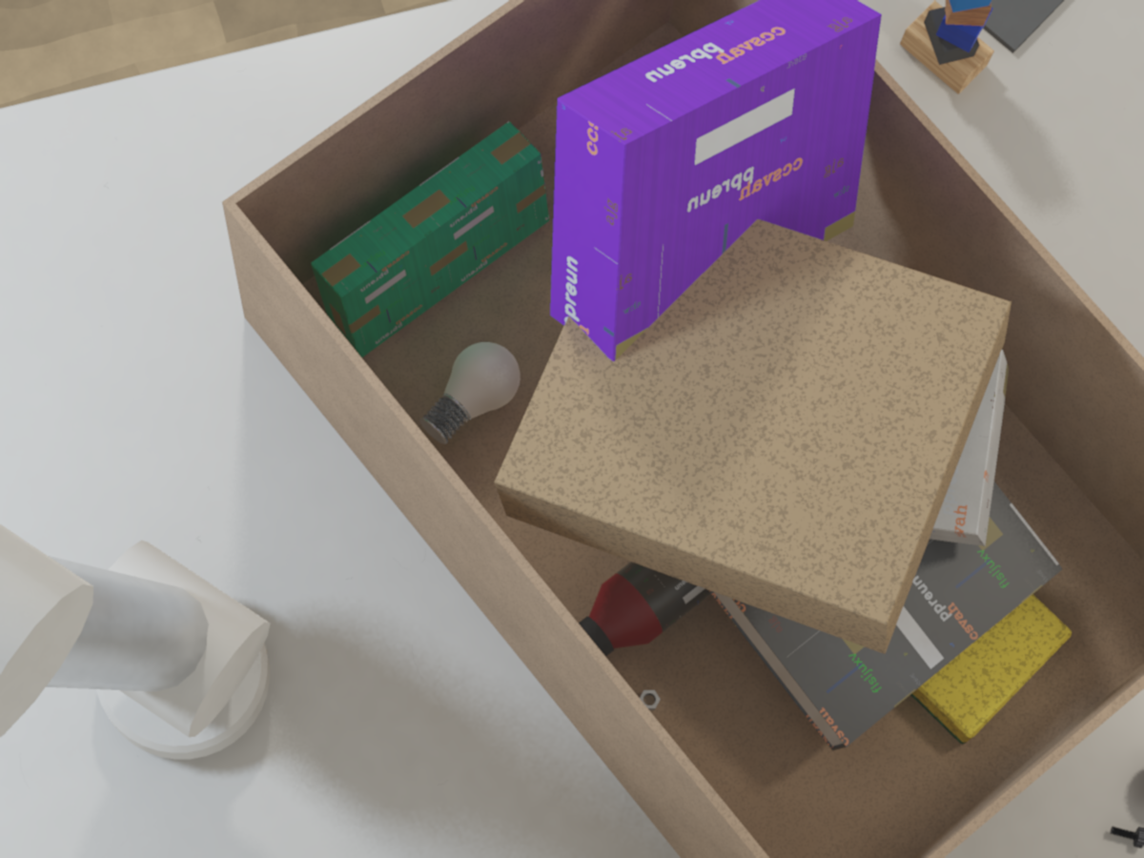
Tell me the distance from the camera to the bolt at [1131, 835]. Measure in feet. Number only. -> 5.6
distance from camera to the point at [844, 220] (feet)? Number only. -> 5.5
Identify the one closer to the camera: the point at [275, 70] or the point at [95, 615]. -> point at [95, 615]
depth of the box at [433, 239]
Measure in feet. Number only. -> 5.6
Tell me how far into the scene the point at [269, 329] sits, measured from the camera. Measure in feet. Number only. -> 5.7
